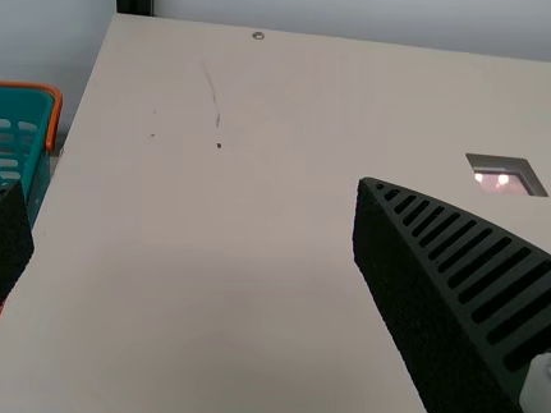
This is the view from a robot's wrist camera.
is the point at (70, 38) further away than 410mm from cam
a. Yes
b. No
a
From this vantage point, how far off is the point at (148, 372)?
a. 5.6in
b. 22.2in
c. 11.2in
c
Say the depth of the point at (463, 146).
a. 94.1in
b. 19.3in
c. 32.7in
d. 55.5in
b
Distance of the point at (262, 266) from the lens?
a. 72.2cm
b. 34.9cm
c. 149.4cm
b
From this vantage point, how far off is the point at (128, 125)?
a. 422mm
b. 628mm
a
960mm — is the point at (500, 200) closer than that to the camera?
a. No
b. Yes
b
